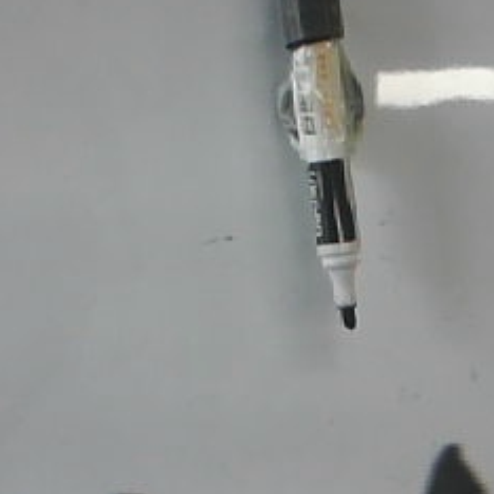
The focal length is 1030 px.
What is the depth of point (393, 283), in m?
0.38
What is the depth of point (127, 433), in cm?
38.7
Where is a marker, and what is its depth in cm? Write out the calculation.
Location: (321, 93)
Opposite edges: (283, 122), (359, 122)
Size in pixels = 359 - 283 = 76 px
Real size ≈ 2.6 cm
Depth = focal length * real size / size in pixels = 1030 * 2.6 / 76 = 35.2 cm
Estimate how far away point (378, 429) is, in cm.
38.7
